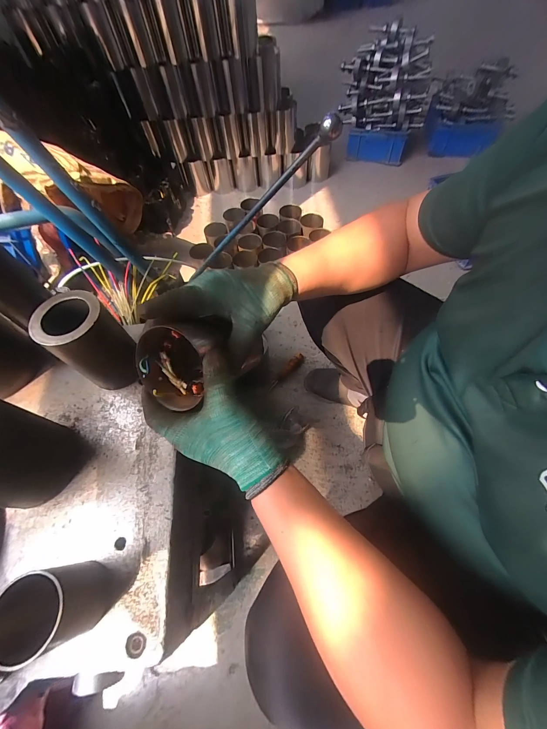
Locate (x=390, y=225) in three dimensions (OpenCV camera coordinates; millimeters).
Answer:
(164, -194, 406)

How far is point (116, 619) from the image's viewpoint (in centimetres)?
32.9

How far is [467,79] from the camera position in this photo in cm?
129.6

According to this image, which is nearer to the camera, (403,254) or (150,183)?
(403,254)

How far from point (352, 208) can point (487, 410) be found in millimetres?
1451

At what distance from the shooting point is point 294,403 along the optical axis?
2.959ft

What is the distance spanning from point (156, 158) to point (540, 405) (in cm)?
171.0

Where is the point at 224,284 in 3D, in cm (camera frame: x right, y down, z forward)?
(-5.2, -8.5, 30.8)

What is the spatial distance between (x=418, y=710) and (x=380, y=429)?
0.960 ft

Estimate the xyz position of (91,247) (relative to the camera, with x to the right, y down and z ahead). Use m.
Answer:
(-0.345, -0.222, 0.550)

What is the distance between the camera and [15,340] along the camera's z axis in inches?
18.65

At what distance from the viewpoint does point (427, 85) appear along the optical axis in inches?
50.91

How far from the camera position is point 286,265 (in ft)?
1.180

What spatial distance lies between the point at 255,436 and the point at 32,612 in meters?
0.259

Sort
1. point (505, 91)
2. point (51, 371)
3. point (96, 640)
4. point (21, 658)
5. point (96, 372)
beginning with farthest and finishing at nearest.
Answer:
1. point (505, 91)
2. point (51, 371)
3. point (96, 372)
4. point (96, 640)
5. point (21, 658)

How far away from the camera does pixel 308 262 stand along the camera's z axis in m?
0.370

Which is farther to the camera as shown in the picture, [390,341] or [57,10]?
[57,10]

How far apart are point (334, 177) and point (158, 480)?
5.163 feet

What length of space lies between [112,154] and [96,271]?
85.5 centimetres

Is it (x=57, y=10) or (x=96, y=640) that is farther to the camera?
(x=57, y=10)

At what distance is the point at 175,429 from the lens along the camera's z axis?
292 millimetres

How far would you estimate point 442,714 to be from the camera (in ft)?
0.651

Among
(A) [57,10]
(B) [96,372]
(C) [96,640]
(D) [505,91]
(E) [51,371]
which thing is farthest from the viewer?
(D) [505,91]
